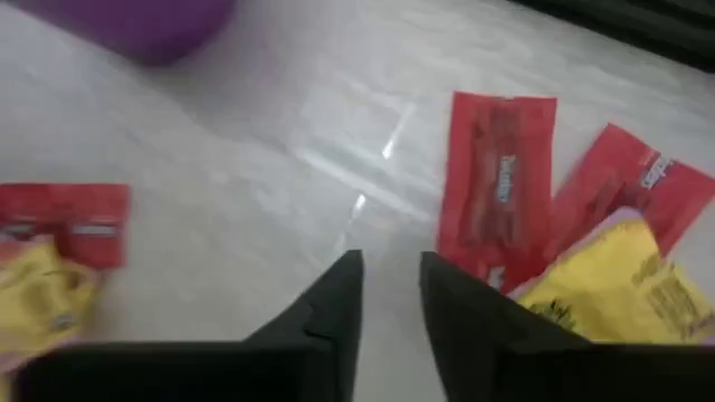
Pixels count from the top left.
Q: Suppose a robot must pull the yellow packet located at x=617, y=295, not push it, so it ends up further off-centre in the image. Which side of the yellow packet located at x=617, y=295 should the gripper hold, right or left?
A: right
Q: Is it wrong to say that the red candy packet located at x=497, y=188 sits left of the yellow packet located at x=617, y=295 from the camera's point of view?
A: no
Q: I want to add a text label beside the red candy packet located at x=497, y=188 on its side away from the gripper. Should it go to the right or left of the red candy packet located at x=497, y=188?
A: right
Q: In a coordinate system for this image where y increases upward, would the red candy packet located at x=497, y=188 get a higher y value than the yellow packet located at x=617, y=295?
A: yes
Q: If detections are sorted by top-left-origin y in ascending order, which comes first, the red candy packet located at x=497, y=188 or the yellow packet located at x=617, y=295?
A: the red candy packet
